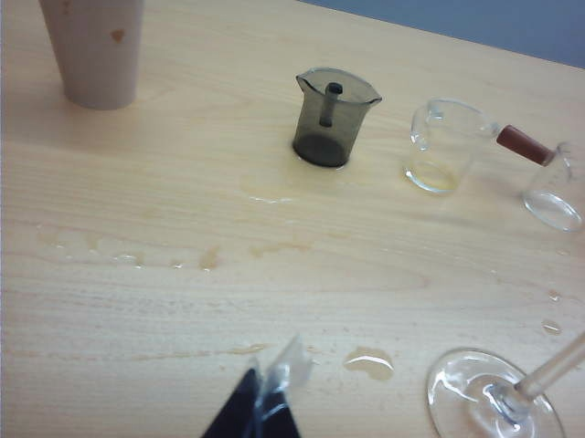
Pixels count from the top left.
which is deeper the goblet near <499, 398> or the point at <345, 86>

The more distant is the point at <345, 86>.

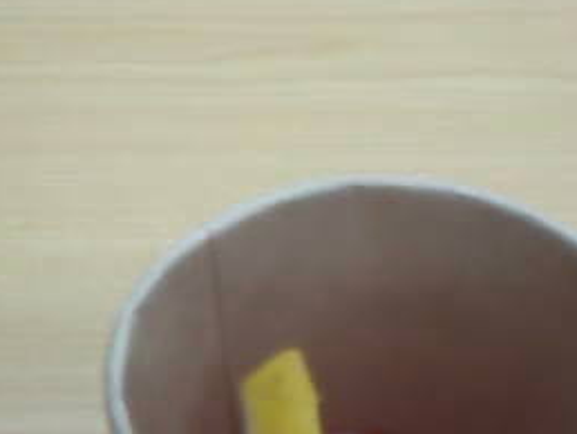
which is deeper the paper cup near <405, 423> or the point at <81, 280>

The more distant is the point at <81, 280>.

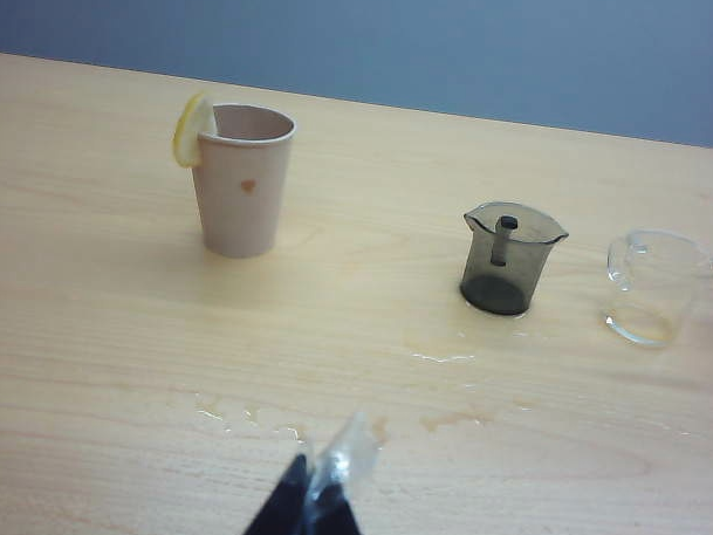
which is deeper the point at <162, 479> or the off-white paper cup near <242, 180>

The more distant is the off-white paper cup near <242, 180>.

